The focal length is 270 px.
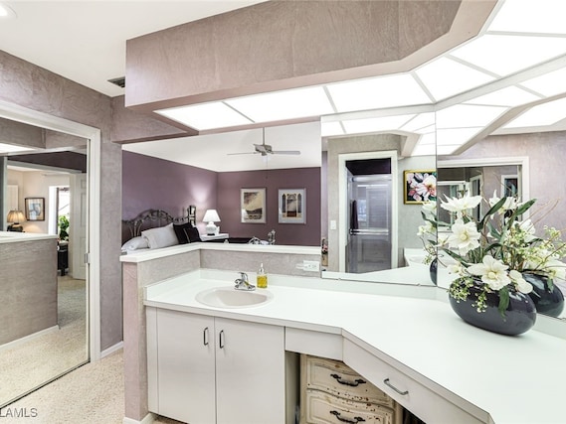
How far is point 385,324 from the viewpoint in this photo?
4.24 feet

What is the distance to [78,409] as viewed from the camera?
184 centimetres

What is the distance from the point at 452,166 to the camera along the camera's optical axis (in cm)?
153

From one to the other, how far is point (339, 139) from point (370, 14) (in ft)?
2.60

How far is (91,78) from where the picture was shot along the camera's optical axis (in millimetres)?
2181

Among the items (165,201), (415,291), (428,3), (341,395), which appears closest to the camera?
(428,3)

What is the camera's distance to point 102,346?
2.50 metres

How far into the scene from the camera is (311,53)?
1.22 meters

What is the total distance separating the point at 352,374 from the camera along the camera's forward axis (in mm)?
1332

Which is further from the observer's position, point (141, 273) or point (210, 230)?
point (210, 230)

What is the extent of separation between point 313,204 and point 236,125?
4.16 m

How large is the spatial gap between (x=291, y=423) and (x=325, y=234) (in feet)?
3.65

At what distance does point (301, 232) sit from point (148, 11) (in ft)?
16.1

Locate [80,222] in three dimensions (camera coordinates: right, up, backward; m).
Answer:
(-1.84, -0.10, -2.46)

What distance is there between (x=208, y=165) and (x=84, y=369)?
4384 mm

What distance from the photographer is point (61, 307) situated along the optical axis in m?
2.61

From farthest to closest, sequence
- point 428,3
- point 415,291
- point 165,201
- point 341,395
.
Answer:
point 165,201, point 415,291, point 341,395, point 428,3

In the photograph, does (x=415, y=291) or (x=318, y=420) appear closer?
(x=318, y=420)

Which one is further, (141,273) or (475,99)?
(141,273)

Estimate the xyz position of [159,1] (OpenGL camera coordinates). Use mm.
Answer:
(-601, 1028, -1324)

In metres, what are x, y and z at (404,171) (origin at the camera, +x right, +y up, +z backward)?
(0.78, 0.26, -1.72)

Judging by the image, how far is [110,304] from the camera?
2.56 metres

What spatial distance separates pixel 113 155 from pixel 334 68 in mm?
2328
